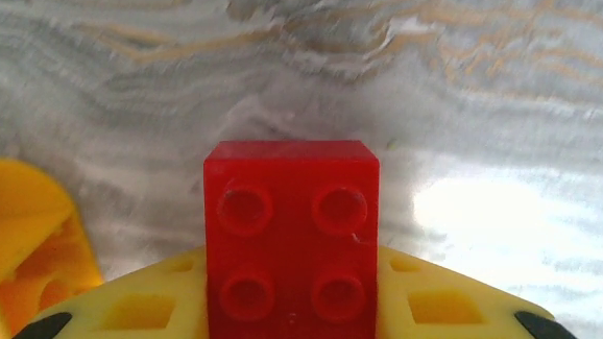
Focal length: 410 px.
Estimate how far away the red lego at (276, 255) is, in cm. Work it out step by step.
Real size ≈ 3.0 cm
Opposite edges: (207, 255), (377, 255)
Size in the image = 377 - 207 = 170 px
Distance = focal length · real size / size in the image = 410 · 3.0 / 170 = 7.2 cm
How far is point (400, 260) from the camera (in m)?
0.082
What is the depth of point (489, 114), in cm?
9.1
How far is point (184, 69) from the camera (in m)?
0.090
